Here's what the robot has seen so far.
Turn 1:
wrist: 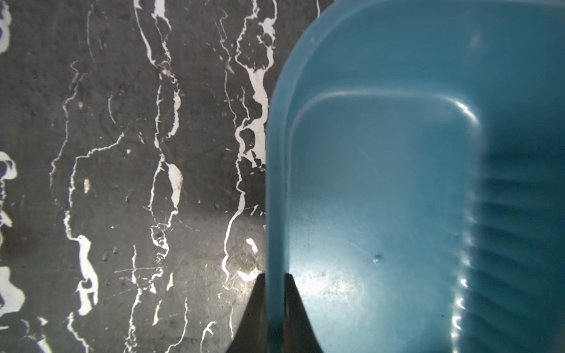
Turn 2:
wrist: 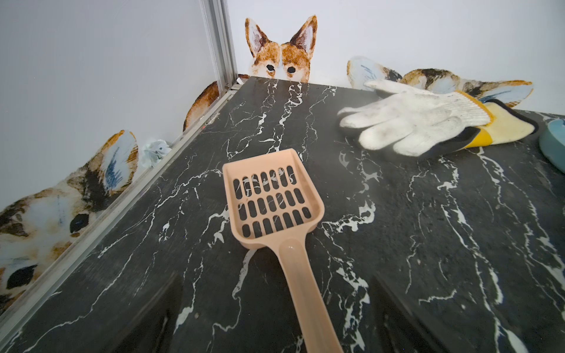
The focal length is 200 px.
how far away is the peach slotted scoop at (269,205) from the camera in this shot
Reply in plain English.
Roughly 21.2 centimetres.
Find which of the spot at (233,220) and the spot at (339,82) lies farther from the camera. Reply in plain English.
The spot at (339,82), I'd say.
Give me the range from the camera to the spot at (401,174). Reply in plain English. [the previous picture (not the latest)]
13.3 centimetres from the camera.
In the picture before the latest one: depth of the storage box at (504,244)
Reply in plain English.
The storage box at (504,244) sits about 13.2 centimetres away.
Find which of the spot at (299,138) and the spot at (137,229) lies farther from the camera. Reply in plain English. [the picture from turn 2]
The spot at (299,138) is the farther one.
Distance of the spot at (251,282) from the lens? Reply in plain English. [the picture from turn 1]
That's 13.9 centimetres.
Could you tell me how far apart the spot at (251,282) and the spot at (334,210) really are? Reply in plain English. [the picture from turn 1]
About 7.5 centimetres apart.
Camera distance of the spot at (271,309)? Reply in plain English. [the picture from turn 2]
The spot at (271,309) sits about 15.3 centimetres away.
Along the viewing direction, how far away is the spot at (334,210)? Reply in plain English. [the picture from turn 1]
The spot at (334,210) sits about 13.5 centimetres away.
